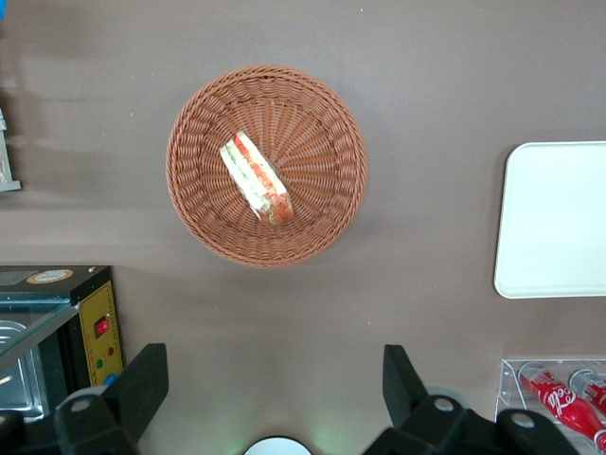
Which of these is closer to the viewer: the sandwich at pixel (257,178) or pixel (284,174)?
the sandwich at pixel (257,178)
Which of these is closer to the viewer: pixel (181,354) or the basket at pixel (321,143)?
the basket at pixel (321,143)
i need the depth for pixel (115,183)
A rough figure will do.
about 60 cm
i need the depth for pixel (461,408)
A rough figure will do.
about 10 cm
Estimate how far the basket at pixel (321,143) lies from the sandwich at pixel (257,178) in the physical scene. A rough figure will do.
about 14 cm
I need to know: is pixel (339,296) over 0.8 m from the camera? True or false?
false
